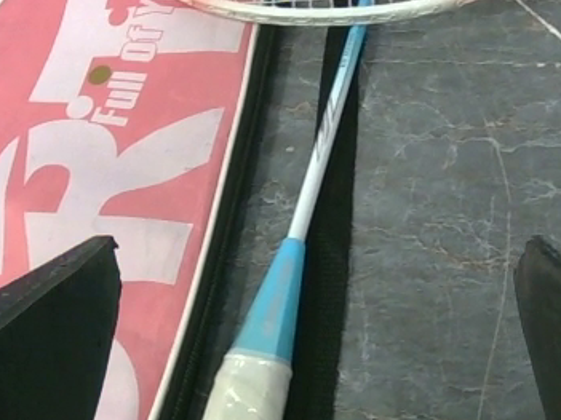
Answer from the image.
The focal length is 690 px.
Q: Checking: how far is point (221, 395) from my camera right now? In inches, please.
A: 9.2 inches
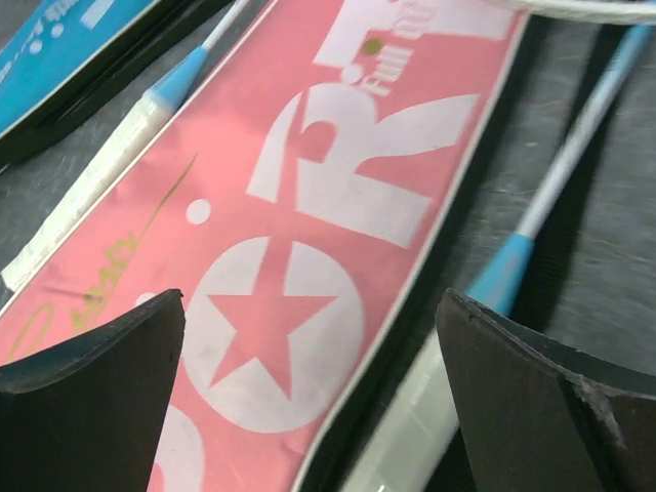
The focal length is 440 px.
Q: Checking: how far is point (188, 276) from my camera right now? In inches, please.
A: 9.6 inches
